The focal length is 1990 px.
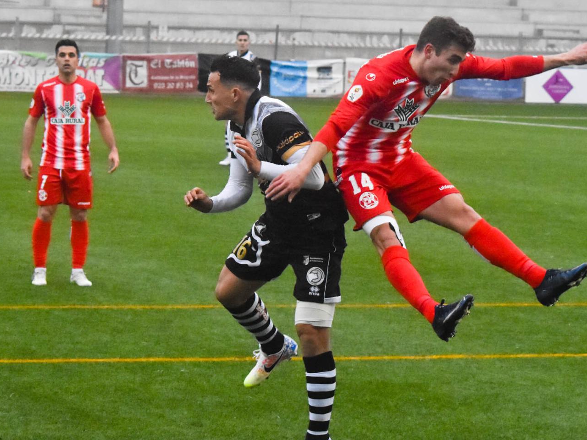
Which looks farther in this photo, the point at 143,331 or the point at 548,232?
the point at 548,232

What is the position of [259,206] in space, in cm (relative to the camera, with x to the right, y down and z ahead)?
(-45, -17, 2601)

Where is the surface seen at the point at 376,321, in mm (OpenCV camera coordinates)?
(633, 781, 15243)

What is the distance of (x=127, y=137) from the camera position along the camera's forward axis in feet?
132

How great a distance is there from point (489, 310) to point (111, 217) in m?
8.62

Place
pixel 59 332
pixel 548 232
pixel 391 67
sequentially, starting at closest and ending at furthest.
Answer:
pixel 391 67 < pixel 59 332 < pixel 548 232

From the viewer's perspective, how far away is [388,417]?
36.9ft

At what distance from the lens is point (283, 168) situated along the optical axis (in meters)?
9.81

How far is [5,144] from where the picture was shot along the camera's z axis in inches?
1454

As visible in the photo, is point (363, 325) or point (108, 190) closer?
point (363, 325)

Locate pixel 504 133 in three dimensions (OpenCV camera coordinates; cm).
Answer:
(488, -200, 4597)

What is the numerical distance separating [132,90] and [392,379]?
5421 centimetres

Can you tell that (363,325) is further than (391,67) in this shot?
Yes

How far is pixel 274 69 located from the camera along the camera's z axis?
216 ft

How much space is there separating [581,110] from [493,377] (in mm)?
50034

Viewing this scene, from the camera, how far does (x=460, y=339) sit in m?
14.4

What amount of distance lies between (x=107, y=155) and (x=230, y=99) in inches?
992

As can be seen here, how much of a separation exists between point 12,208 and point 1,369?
11.8 meters

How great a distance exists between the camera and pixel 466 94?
227ft

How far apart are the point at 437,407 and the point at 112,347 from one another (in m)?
3.01

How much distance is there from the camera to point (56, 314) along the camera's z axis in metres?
15.4

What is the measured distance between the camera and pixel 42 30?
257 ft

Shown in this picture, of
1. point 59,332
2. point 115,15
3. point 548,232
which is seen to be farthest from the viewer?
point 115,15
